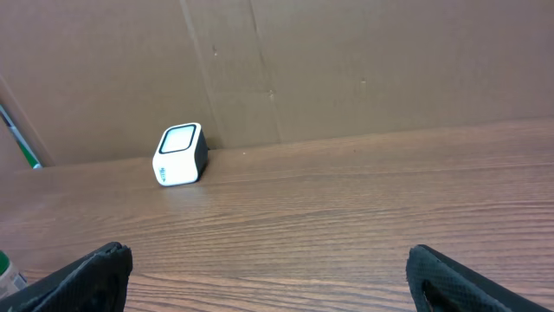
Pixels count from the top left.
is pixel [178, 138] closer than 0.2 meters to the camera No.
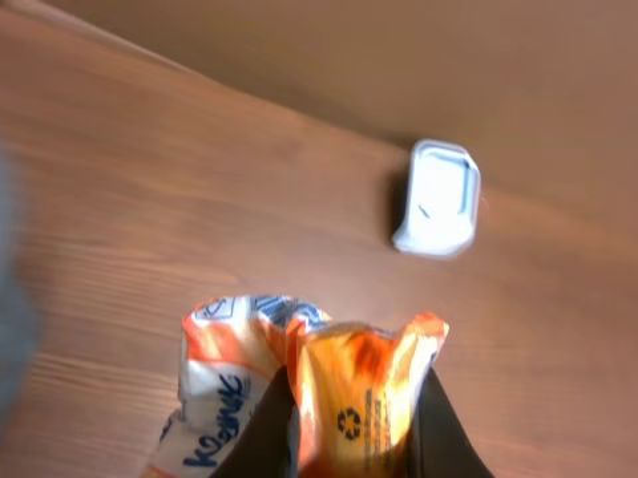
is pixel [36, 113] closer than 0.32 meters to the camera No.
